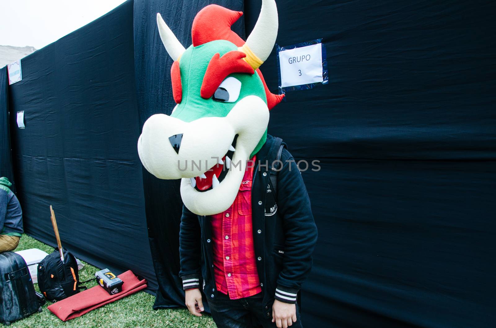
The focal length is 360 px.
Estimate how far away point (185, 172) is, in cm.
110.7
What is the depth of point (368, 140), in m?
1.86
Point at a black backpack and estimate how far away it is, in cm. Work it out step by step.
Pixel: (58, 276)
Edges: (56, 248), (60, 299)
Span in the image = √((60 − 56)² + (299 − 248)²) = 51 px
Actual span ≈ 41.6 cm
Depth = focal length × actual span / span in the image = 360 × 41.6 / 51 = 293.6 cm
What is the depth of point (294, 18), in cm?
196.2
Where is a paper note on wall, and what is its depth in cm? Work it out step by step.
Pixel: (302, 65)
Edges: (279, 84), (325, 48)
Span in the image = √((325 − 279)² + (84 − 48)²) = 58 px
Actual span ≈ 32.2 cm
Depth = focal length × actual span / span in the image = 360 × 32.2 / 58 = 199.9 cm
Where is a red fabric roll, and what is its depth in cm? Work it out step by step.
Pixel: (95, 298)
Edges: (53, 312), (145, 280)
Span in the image = √((145 − 53)² + (312 − 280)²) = 97 px
Actual span ≈ 75.0 cm
Depth = focal length × actual span / span in the image = 360 × 75.0 / 97 = 278.4 cm
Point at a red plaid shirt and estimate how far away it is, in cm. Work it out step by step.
Pixel: (235, 244)
Edges: (233, 299), (253, 156)
Span in the image = √((253 − 233)² + (299 − 156)²) = 144 px
Actual span ≈ 54.6 cm
Depth = focal length × actual span / span in the image = 360 × 54.6 / 144 = 136.5 cm
